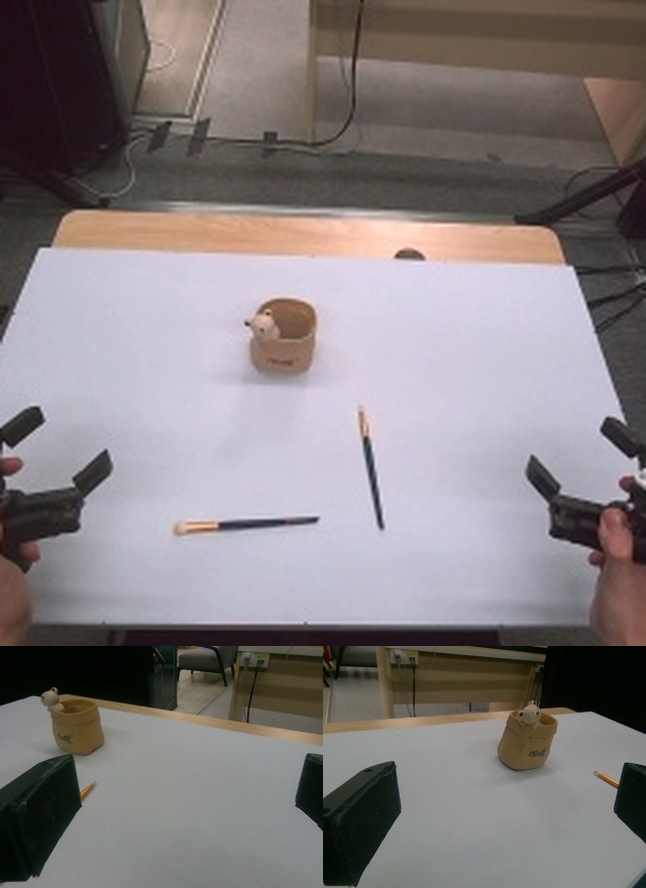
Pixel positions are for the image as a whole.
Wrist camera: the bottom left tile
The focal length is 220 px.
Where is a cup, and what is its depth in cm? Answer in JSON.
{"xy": [77, 728], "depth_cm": 35.0}
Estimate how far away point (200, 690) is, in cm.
312.1
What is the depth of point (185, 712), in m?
2.43
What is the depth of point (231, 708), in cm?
163.0
